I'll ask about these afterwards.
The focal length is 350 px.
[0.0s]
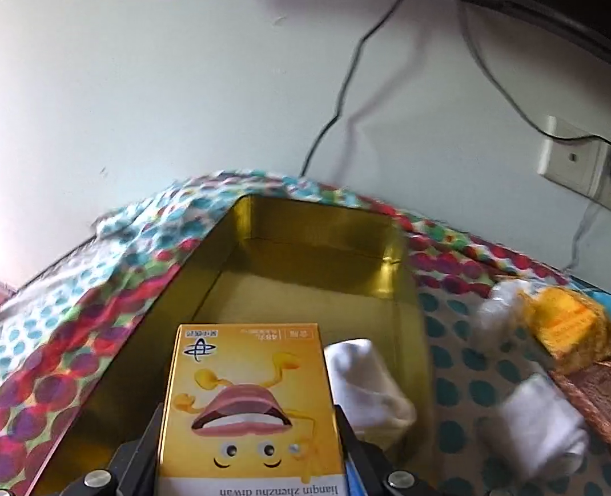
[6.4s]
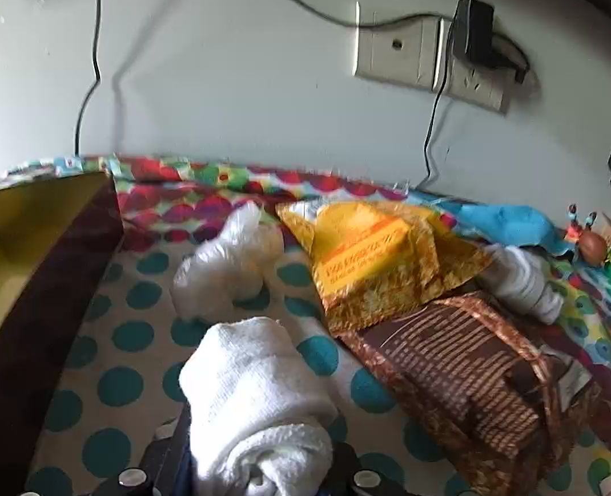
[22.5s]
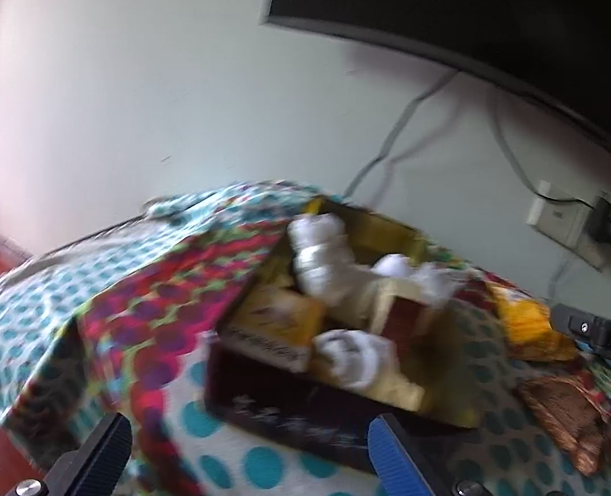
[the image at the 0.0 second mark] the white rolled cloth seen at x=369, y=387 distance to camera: 0.153 metres
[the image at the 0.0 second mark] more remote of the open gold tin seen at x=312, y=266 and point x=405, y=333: The open gold tin seen at x=312, y=266
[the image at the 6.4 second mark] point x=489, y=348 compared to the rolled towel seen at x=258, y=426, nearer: The rolled towel seen at x=258, y=426
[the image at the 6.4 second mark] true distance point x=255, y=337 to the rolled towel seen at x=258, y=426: 0.031 metres
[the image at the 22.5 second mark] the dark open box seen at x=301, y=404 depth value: 0.158 metres
